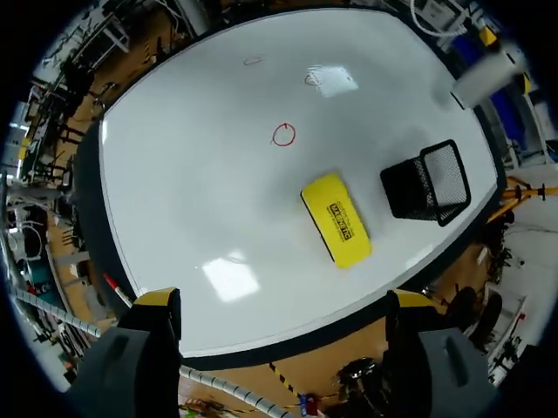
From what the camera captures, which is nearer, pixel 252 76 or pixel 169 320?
pixel 169 320

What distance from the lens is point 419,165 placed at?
5.52 inches

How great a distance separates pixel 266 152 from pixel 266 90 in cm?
10.6

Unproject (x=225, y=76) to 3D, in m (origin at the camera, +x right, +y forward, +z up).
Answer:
(-0.096, 0.232, 0.228)

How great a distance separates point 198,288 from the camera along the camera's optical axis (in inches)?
9.33

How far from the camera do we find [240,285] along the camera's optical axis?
0.773 feet

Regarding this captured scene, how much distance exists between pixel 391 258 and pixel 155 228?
1.182 feet

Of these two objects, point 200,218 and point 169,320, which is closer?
point 169,320

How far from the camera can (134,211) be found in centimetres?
23.8

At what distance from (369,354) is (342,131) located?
63.54 inches

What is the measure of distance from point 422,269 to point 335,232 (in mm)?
187

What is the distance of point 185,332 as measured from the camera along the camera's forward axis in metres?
0.239

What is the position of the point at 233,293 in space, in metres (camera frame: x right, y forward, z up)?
(-0.071, 0.236, -0.114)

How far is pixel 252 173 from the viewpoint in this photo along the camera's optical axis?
9.20 inches

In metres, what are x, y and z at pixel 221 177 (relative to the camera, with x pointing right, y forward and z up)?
(-0.083, 0.234, 0.048)

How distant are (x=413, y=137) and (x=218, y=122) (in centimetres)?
31.0

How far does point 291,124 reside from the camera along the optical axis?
232 millimetres

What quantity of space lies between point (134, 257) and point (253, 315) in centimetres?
23.0

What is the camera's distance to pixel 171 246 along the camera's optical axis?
9.33 inches

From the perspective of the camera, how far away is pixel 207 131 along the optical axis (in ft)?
0.767
